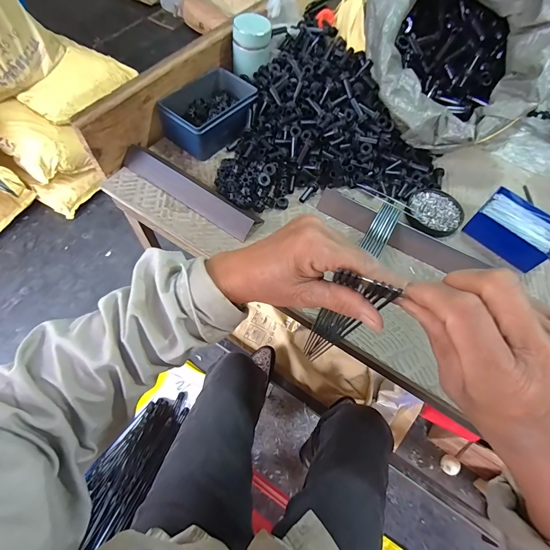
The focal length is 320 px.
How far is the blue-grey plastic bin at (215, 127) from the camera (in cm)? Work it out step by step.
Endpoints: (167, 138), (253, 86)
True size ≈ 17.1 cm
Apparent size = √((253 - 167)² + (138 - 86)²) = 100 px
Distance = focal length × true size / apparent size = 320 × 17.1 / 100 = 54.7 cm
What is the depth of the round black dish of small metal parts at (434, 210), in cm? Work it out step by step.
Endpoints: (404, 213), (464, 213)
True size ≈ 9.3 cm
Apparent size = 464 - 404 = 60 px
Distance = focal length × true size / apparent size = 320 × 9.3 / 60 = 49.6 cm
